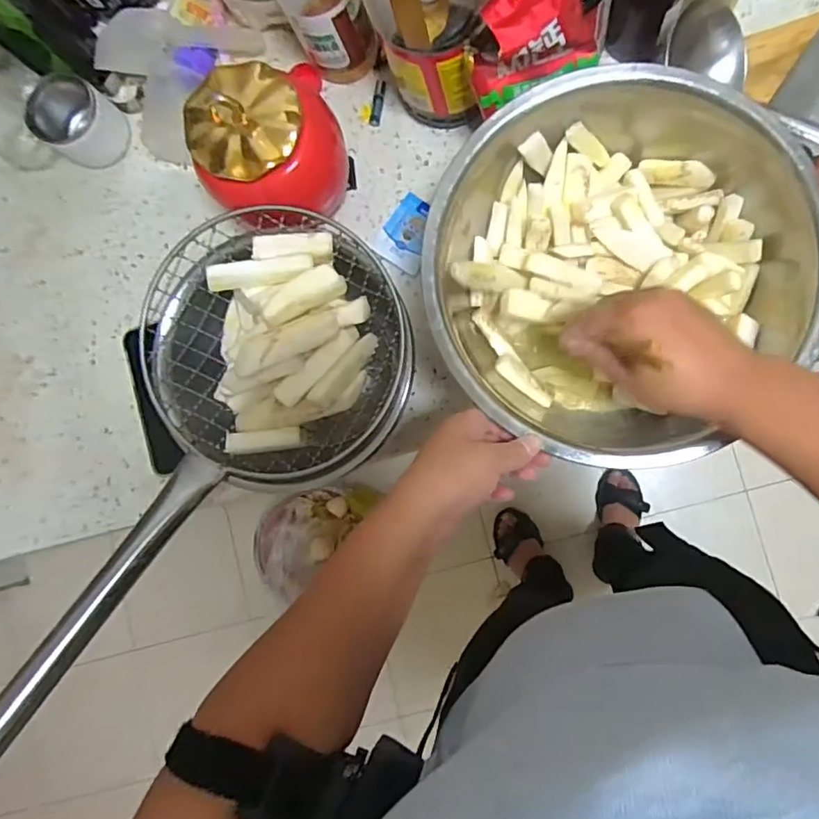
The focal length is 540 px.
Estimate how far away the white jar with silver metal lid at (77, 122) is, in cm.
53.6
